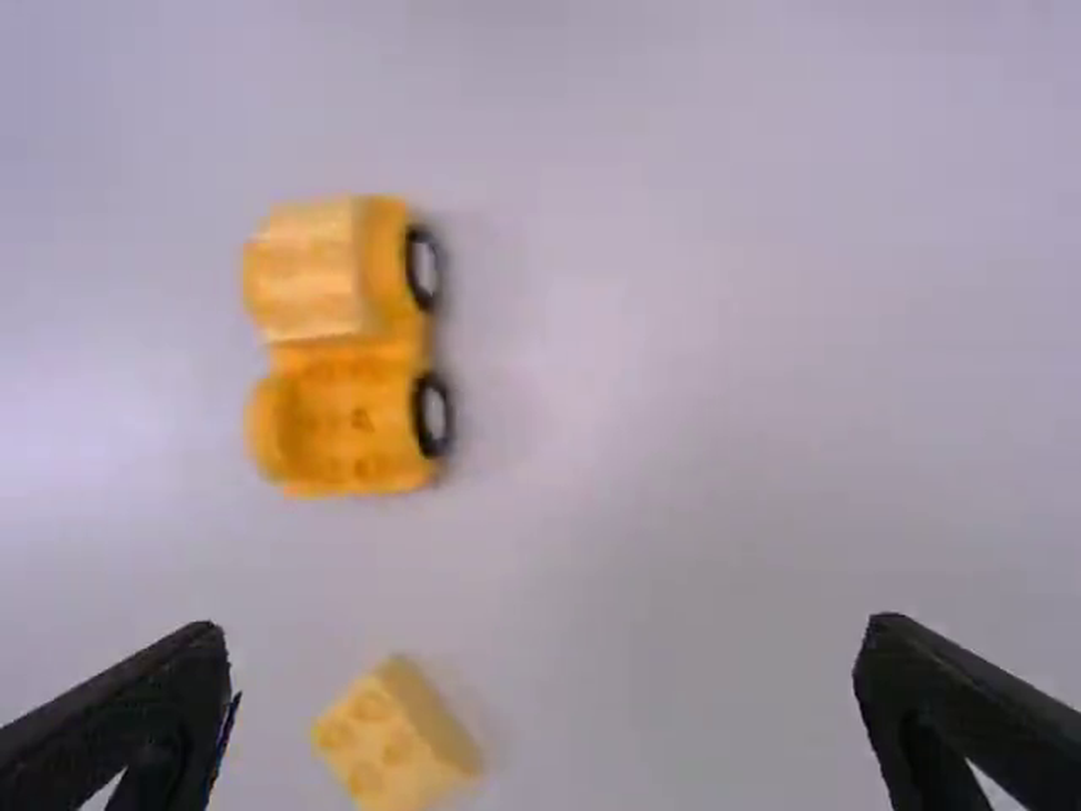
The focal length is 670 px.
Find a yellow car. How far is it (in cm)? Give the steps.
Position in the image: (343, 274)
Opposite edges: (342, 199), (351, 493)
Span in pixels = √((351 − 342)² + (493 − 199)²) = 294 px
Actual span ≈ 9.0 cm
Depth = focal length × actual span ÷ span in pixels = 670 × 9.0 ÷ 294 = 20.5 cm
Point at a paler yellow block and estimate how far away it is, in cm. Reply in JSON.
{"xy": [389, 739], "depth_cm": 20.5}
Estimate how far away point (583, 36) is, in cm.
22.3
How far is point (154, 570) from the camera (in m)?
0.247
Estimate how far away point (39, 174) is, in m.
0.265
